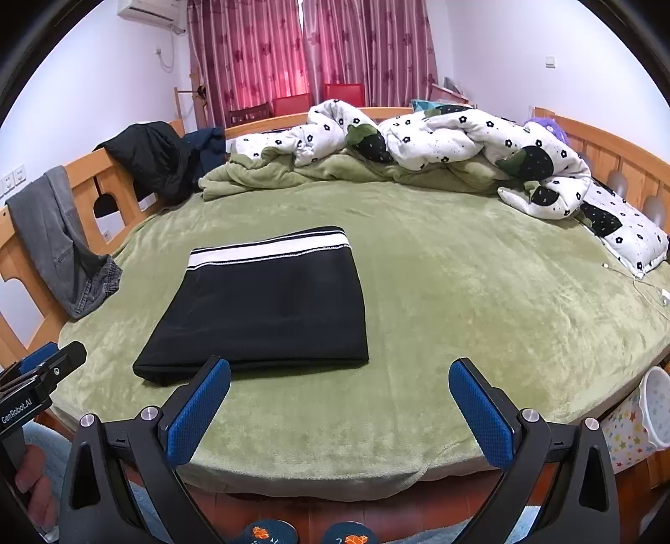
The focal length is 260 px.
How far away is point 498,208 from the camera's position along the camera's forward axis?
0.651 m

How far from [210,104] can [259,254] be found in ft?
8.239

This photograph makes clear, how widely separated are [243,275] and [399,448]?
33.7cm

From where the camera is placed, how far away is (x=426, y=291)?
1.328 ft

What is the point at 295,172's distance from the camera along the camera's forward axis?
87.3 cm

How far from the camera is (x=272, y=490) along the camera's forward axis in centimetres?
22.4

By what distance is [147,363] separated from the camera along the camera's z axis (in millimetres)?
275

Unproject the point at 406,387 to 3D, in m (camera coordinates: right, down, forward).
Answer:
(0.079, 0.119, 0.281)

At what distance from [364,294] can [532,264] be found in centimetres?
36.9

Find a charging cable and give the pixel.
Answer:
(636,278)

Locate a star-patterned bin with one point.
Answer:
(641, 419)

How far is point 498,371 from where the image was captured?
274 mm

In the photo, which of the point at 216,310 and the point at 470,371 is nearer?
the point at 470,371

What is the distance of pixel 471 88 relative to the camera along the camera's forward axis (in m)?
1.554

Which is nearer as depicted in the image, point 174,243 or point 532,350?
point 532,350

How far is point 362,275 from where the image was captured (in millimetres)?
452

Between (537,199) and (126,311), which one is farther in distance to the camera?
(537,199)

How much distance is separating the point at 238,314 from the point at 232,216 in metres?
0.506

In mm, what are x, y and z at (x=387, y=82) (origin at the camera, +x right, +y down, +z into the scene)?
(448, -1928, 1861)
